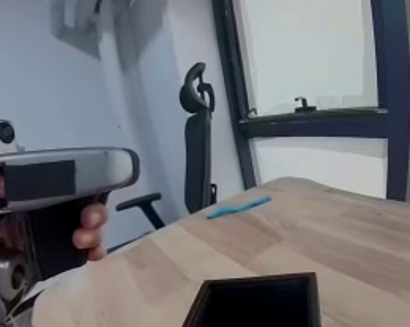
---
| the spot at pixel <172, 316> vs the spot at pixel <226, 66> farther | The spot at pixel <226, 66> |
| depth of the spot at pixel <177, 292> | 0.34 m |
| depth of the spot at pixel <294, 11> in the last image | 0.95 m |
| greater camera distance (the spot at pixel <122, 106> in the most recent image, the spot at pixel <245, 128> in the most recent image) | The spot at pixel <122, 106> in the most recent image |
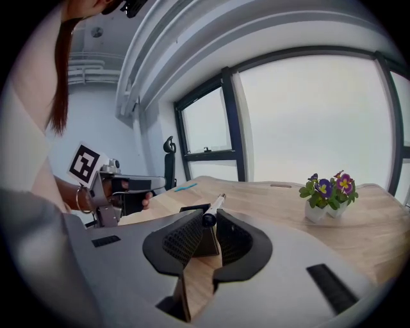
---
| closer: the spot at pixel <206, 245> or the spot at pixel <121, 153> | The spot at pixel <206, 245> |
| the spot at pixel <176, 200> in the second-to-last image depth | 1.98 m |
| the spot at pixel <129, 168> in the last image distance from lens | 1.55 m |
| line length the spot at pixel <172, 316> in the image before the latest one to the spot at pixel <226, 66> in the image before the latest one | 1.29 m |
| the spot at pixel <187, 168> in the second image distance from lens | 1.50 m |
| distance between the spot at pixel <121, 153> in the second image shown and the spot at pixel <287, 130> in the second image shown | 2.42 m |
